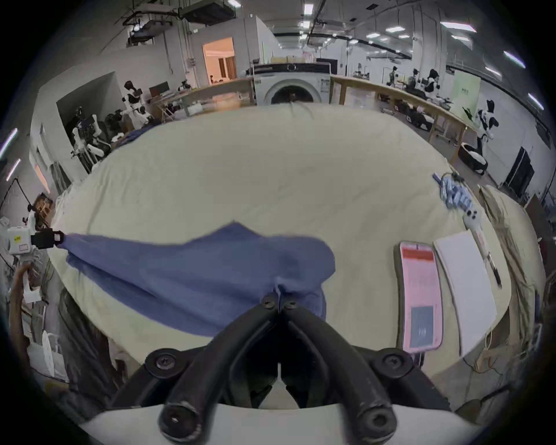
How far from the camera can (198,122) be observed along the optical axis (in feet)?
2.267

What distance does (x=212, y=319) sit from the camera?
14.3cm

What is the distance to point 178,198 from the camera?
30.2cm

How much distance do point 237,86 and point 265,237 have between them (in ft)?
5.018

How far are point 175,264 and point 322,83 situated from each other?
140.9cm

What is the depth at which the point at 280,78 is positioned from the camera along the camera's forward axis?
92.6 cm

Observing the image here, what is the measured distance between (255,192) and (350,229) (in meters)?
0.175

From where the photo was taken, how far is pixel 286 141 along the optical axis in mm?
416

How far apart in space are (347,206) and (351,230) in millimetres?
50

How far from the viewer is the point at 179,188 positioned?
322 mm

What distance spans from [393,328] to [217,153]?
1.670ft

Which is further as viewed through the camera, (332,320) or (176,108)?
(176,108)

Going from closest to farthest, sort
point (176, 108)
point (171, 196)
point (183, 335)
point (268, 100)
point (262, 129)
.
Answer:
point (183, 335)
point (171, 196)
point (262, 129)
point (268, 100)
point (176, 108)

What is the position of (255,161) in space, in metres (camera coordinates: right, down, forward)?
(-0.052, -0.139, 0.359)

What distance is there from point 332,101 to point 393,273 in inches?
53.83

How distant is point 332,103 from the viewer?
1.050 m

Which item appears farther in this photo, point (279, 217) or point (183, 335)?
point (279, 217)

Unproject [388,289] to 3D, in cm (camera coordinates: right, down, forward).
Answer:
(14.4, 8.7, 17.2)

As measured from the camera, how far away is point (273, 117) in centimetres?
57.4

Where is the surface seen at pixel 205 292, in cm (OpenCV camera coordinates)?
(-8.6, 8.3, 17.3)

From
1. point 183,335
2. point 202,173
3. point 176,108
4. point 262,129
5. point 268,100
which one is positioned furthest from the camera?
point 176,108

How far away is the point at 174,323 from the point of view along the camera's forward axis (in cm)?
14.4

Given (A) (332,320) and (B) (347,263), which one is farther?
(B) (347,263)
